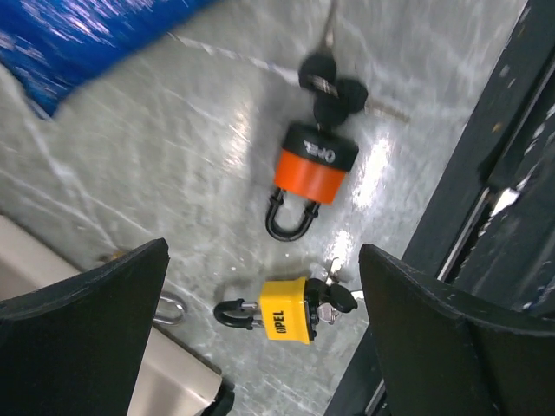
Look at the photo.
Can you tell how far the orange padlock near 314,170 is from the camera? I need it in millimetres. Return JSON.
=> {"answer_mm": 208}
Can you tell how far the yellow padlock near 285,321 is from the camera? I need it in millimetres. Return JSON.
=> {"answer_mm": 246}
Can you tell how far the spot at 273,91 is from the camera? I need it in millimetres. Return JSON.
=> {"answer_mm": 218}
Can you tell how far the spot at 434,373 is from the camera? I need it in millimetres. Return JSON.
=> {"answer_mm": 79}
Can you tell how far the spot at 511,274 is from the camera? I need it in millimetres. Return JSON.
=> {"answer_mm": 243}
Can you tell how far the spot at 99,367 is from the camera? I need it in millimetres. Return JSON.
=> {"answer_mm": 94}
